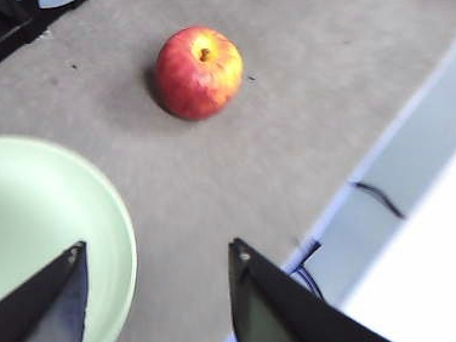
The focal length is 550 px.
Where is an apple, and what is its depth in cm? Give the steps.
Pixel: (197, 64)
Edges: (198, 27), (198, 119)
Size in the image = 119 - 27 = 92 px
Real size ≈ 7.6 cm
Depth = focal length · real size / size in the image = 550 · 7.6 / 92 = 45.4 cm
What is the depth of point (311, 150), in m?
0.490
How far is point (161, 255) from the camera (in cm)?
43.1
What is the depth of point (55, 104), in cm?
48.2
